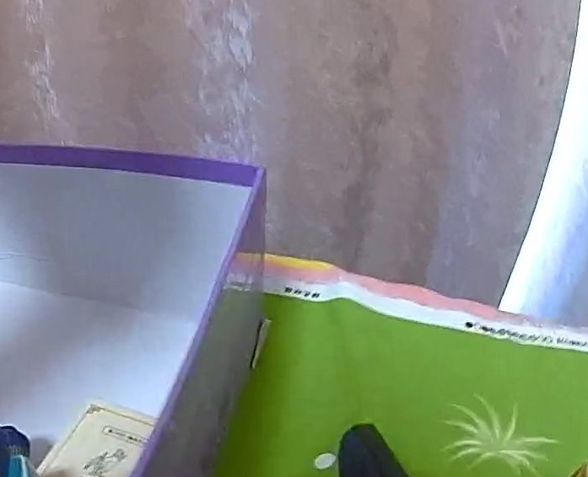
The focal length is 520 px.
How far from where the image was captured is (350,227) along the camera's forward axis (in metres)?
0.577

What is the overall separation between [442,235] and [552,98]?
0.655 feet

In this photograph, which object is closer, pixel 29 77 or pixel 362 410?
pixel 362 410

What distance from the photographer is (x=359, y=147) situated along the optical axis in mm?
531

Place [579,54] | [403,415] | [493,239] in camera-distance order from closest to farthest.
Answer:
[403,415], [579,54], [493,239]

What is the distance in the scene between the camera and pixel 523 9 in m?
0.436

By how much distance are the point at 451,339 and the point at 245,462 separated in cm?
14.5

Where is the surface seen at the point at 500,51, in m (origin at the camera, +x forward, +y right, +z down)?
(0.462, 0.209, -0.185)

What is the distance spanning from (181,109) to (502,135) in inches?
13.08

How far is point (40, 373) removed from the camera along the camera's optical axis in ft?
0.780

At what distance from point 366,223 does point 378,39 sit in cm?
20.0

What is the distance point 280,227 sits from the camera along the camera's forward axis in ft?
1.903

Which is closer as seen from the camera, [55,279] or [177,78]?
[55,279]

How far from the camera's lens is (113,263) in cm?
27.2

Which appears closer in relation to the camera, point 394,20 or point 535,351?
point 535,351

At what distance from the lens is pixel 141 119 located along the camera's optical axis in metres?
0.531

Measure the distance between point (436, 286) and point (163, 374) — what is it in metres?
0.426

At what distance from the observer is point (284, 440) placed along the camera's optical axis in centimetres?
24.2

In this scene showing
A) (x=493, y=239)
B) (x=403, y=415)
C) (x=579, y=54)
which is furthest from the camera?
(x=493, y=239)

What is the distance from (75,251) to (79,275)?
16 millimetres

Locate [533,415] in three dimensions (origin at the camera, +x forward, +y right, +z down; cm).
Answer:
(25.9, 13.9, 9.1)

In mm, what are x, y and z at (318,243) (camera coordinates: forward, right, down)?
(587, 28, 5)

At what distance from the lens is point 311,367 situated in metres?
0.280
